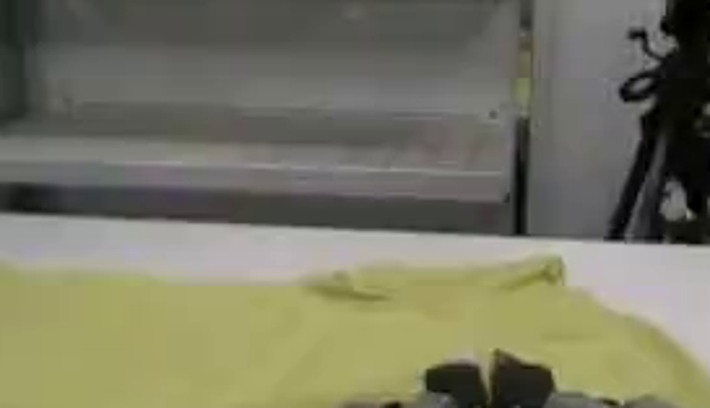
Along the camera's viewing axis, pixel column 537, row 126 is 1.63 metres out.
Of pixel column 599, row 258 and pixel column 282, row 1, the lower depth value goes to pixel column 599, row 258.
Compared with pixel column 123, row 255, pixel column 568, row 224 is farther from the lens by 0.97 metres.
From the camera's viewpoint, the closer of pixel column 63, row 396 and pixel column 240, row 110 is pixel column 63, row 396.
